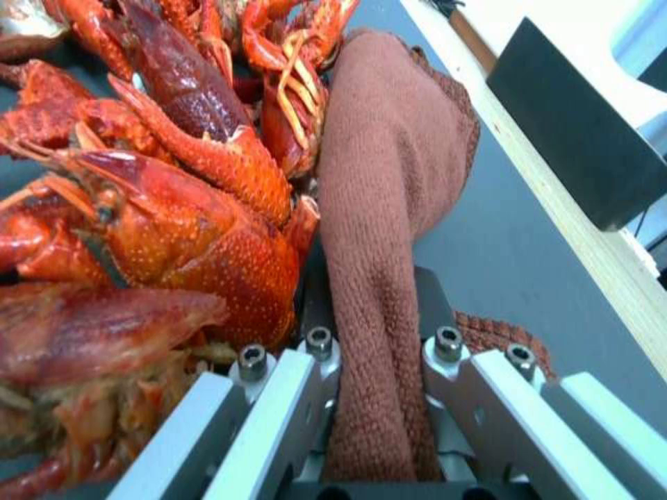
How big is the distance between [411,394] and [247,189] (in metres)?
0.073

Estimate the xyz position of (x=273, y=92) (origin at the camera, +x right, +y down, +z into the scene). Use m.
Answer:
(-0.025, -0.049, 0.138)

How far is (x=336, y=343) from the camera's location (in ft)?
0.317

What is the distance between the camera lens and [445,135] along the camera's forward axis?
0.142 metres

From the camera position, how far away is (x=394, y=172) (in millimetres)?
111

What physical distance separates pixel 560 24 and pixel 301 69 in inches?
22.37

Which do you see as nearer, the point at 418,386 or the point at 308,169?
the point at 418,386

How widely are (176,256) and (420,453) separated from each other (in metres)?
0.078

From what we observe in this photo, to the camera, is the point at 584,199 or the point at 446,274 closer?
the point at 446,274

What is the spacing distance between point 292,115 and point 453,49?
0.468 metres

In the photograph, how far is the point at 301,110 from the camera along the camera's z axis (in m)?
0.137

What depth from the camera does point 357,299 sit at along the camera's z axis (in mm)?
96

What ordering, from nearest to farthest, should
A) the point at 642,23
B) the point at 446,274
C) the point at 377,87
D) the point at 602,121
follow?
the point at 377,87 < the point at 446,274 < the point at 602,121 < the point at 642,23

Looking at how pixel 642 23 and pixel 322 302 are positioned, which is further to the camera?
pixel 642 23

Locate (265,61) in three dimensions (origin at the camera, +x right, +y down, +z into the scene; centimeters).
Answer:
(-2.8, -5.8, 13.8)

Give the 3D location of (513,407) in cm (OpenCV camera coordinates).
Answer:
(3.5, 2.3, 6.7)

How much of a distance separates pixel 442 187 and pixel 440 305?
0.161 ft

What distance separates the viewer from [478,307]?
230 mm

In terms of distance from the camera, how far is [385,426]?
0.087 meters

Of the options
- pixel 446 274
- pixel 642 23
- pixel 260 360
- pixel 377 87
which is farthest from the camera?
pixel 642 23

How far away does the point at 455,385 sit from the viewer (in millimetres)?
85

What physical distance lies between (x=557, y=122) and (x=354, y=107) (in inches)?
17.94

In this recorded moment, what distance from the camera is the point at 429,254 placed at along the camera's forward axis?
0.241 m
